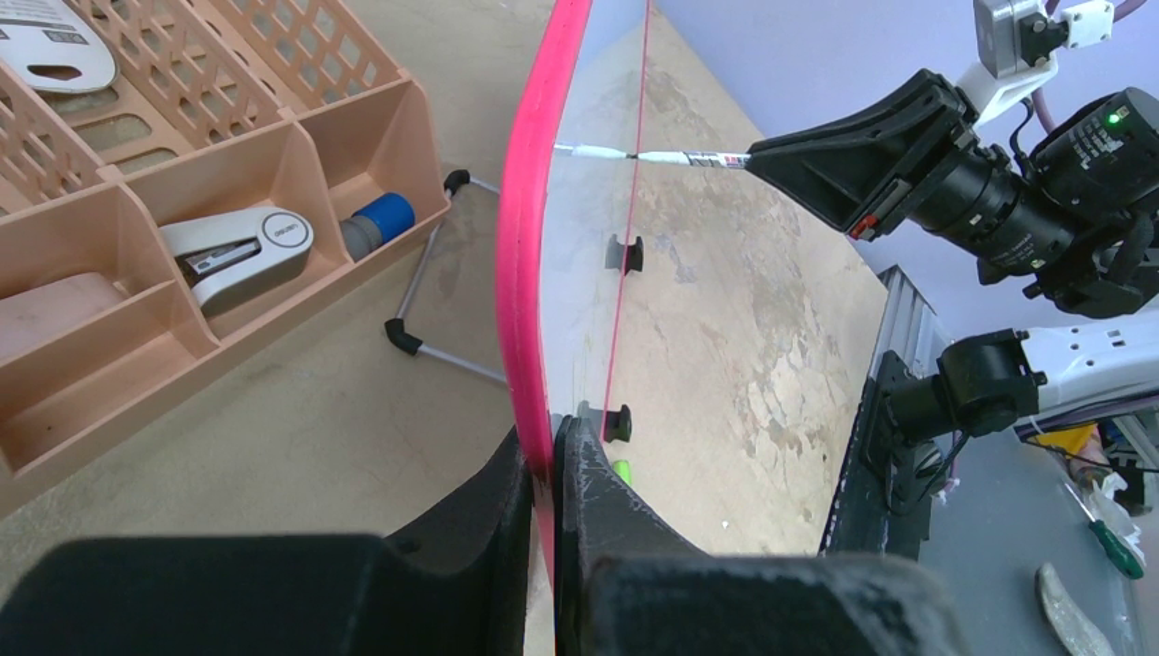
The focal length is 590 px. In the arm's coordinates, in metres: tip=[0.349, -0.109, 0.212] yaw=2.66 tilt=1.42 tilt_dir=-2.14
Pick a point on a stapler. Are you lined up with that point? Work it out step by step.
Stapler: pixel (235, 246)
Going straight down, the gripper lands at: (354, 563)
Gap right in the picture ≈ -0.094 m
Gap up in the picture ≈ 0.120 m
Picture right, in the arm's axes = (cos(yaw), sin(yaw)) = (cos(2.66), sin(2.66)) = (-0.886, 0.463)
Picture up, in the arm's axes = (-sin(yaw), cos(yaw)) = (-0.463, -0.886)
Move = gap right × picture right + gap up × picture up = -0.094 × (-0.886, 0.463) + 0.120 × (-0.463, -0.886) = (0.028, -0.150) m
New position = tip + move = (0.349, -0.109) + (0.028, -0.150) = (0.377, -0.259) m
Distance to move = √(0.028² + (-0.150)²) = 0.153 m
Lined up (within 0.02 m)? 0.153 ≥ 0.02, so no
